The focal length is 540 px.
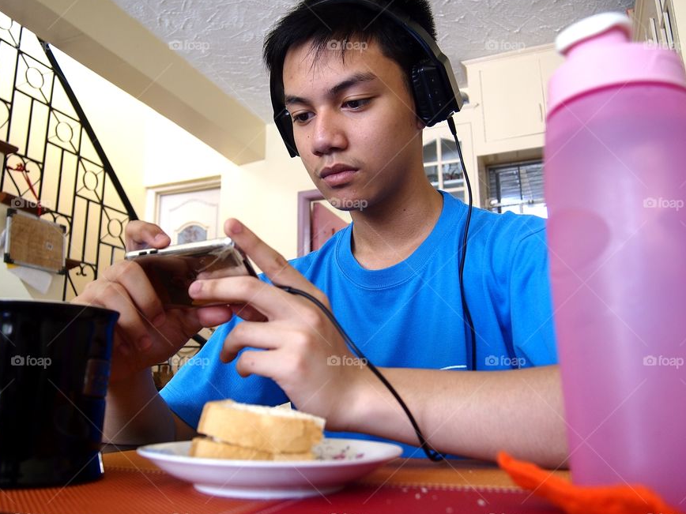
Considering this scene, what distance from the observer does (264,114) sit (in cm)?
408

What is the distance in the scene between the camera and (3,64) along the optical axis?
3.57 m

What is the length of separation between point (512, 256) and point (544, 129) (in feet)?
1.80

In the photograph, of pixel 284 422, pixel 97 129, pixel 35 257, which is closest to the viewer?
pixel 284 422

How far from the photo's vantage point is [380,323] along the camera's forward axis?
0.92m

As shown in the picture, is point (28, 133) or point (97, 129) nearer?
point (28, 133)

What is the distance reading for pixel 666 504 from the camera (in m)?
0.25

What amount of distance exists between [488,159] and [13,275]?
9.02 feet

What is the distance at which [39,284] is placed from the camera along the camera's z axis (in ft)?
9.22

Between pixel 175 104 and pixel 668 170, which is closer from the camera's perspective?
pixel 668 170

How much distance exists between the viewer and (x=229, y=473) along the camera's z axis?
0.32 metres

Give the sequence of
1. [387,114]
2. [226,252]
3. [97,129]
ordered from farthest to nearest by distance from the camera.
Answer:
[97,129], [387,114], [226,252]

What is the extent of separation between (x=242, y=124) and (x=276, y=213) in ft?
2.31

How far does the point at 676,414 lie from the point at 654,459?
0.07ft

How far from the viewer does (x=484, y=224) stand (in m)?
0.95

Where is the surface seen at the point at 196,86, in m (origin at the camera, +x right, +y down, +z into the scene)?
(-0.97, -1.13, 3.54)

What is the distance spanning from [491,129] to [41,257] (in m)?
2.67

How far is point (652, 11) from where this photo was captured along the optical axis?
7.66ft

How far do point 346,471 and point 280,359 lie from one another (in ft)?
0.49

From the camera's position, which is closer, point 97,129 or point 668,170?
point 668,170

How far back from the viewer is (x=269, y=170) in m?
4.15

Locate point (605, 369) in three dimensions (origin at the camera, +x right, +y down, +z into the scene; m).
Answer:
(0.13, 0.05, 0.26)

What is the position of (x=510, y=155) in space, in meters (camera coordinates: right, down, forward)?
(1.04, -0.63, 3.36)
